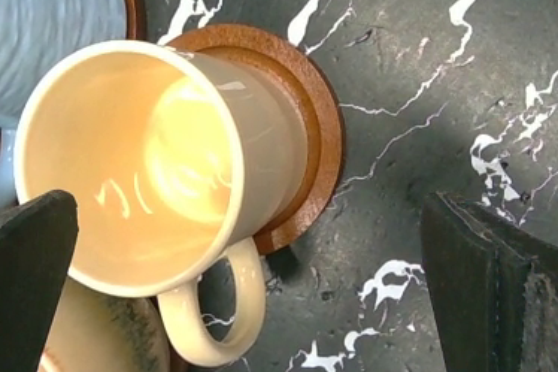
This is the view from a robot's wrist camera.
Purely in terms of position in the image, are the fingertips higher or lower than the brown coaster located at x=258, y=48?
lower
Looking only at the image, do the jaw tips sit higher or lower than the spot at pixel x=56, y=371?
higher
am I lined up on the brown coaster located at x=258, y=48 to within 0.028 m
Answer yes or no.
no
